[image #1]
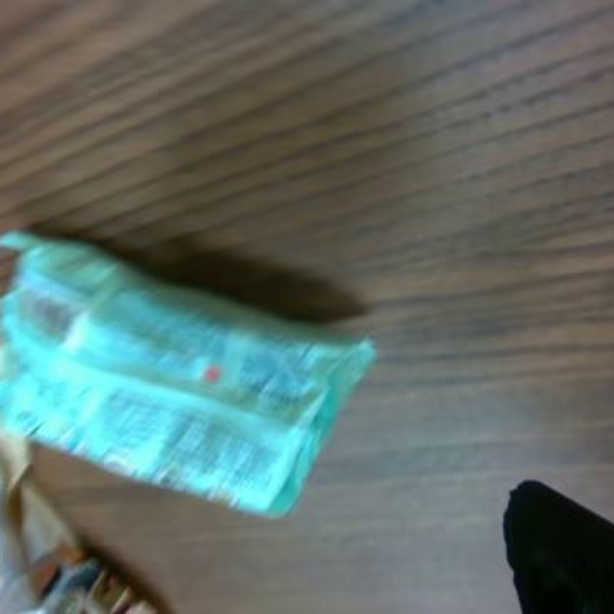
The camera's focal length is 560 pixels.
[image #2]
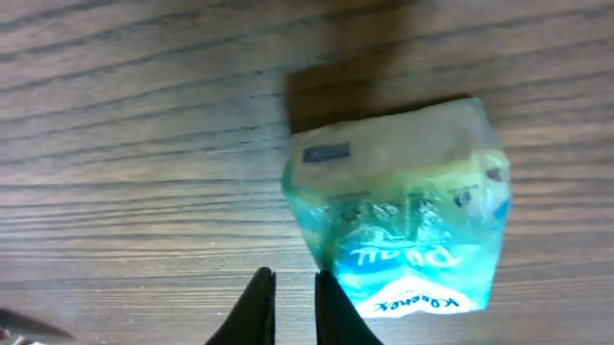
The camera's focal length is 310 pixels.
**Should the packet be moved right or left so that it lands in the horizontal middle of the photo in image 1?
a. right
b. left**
a. right

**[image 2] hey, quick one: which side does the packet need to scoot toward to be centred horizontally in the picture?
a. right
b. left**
b. left

